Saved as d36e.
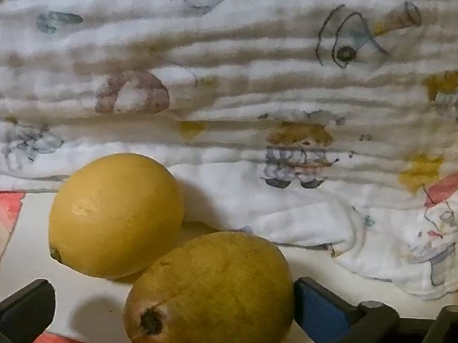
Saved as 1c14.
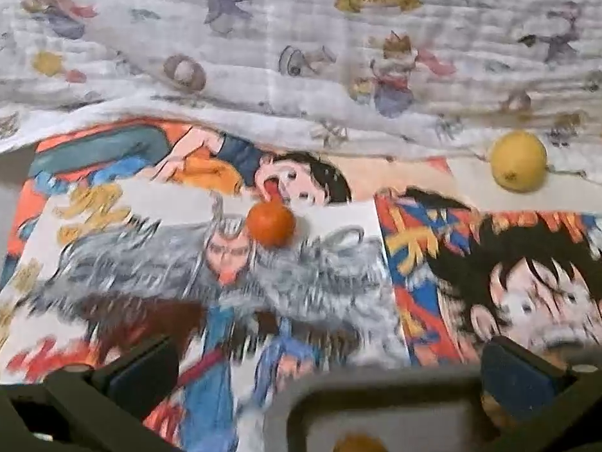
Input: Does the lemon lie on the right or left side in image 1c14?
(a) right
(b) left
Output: a
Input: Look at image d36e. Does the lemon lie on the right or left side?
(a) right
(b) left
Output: b
